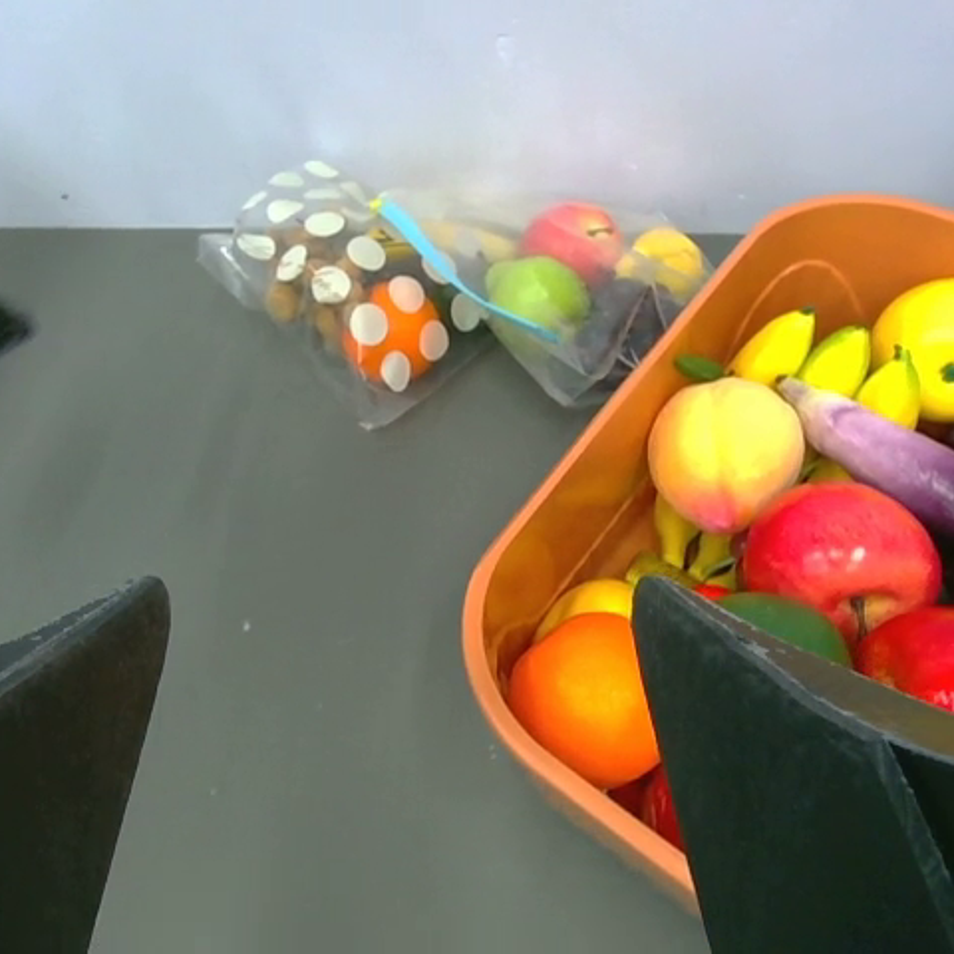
Which horizontal direction must the yellow banana at (x=778, y=352) itself travel to be centred in the picture? left
Is the measured width of the orange ball at (x=392, y=336) below 2 in? Yes or no? no
Seen from the wrist camera, is moving the orange ball at (x=392, y=336) toward the orange bin at (x=843, y=253) a move to the right or to the left? right
